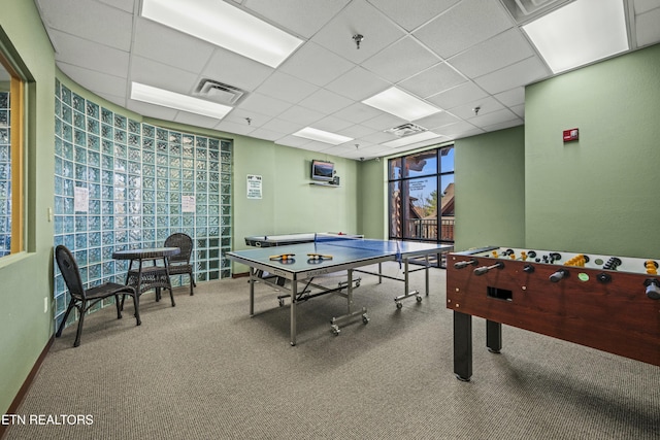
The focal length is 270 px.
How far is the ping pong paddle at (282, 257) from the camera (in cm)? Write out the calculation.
Edges: (269, 258), (294, 256)
Physical span ~ 27.0 cm
Apparent span = sqrt((294 - 269)**2 + (258 - 256)**2) = 25 px
Depth = focal length * physical span / apparent span = 270 * 27.0 / 25 = 291.6 cm
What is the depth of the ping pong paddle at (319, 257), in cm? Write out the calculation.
Edges: (307, 255), (332, 257)
Physical span ~ 27.5 cm
Apparent span = sqrt((332 - 307)**2 + (257 - 255)**2) = 25 px
Depth = focal length * physical span / apparent span = 270 * 27.5 / 25 = 297.0 cm
